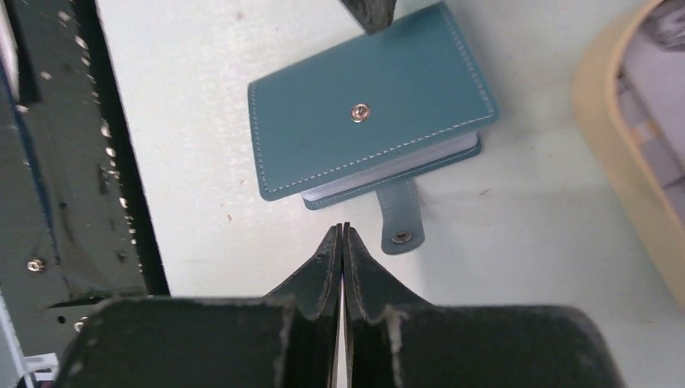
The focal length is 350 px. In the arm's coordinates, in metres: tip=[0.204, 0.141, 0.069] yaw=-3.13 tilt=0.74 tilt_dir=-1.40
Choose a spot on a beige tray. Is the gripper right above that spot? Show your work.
Beige tray: pixel (648, 208)
Where the gripper would land: (356, 207)
Error right in the picture ≈ 0.135 m
Error up in the picture ≈ 0.010 m
Picture right, in the arm's axes = (cos(yaw), sin(yaw)) = (cos(-3.13), sin(-3.13)) = (-1.000, -0.012)
Picture up, in the arm's axes = (-sin(yaw), cos(yaw)) = (0.012, -1.000)
Move = error right × picture right + error up × picture up = 0.135 × (-1.000, -0.012) + 0.010 × (0.012, -1.000) = (-0.135, -0.012) m
New position = tip + move = (0.204, 0.141) + (-0.135, -0.012) = (0.069, 0.129) m
Length of the move = √((-0.135)² + (-0.012)²) = 0.136 m
Lined up (within 0.02 m)? 0.136 ≥ 0.02, so no
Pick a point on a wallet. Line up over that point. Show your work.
Wallet: pixel (369, 115)
Where the gripper would land: (356, 207)
Error right in the picture ≈ 0.011 m
Error up in the picture ≈ 0.050 m
Picture right, in the arm's axes = (cos(yaw), sin(yaw)) = (cos(-3.13), sin(-3.13)) = (-1.000, -0.012)
Picture up, in the arm's axes = (-sin(yaw), cos(yaw)) = (0.012, -1.000)
Move = error right × picture right + error up × picture up = 0.011 × (-1.000, -0.012) + 0.050 × (0.012, -1.000) = (-0.010, -0.050) m
New position = tip + move = (0.204, 0.141) + (-0.010, -0.050) = (0.194, 0.091) m
Length of the move = √((-0.010)² + (-0.050)²) = 0.051 m
Already lined up (within 0.02 m)? 0.051 ≥ 0.02, so no
